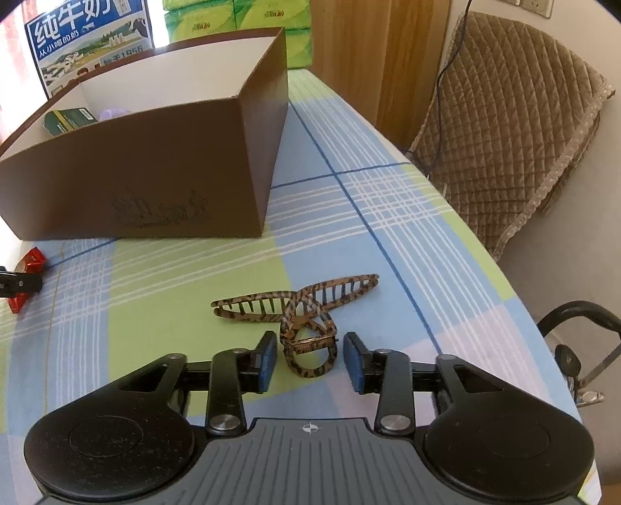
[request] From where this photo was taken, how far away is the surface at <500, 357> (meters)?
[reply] ~0.167 m.
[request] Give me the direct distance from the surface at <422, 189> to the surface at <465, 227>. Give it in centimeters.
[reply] ~5.9 cm.
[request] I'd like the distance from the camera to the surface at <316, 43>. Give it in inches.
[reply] ~20.7 in.
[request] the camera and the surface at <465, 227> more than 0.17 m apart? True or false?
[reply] True.
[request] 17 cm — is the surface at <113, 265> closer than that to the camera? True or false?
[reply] False.
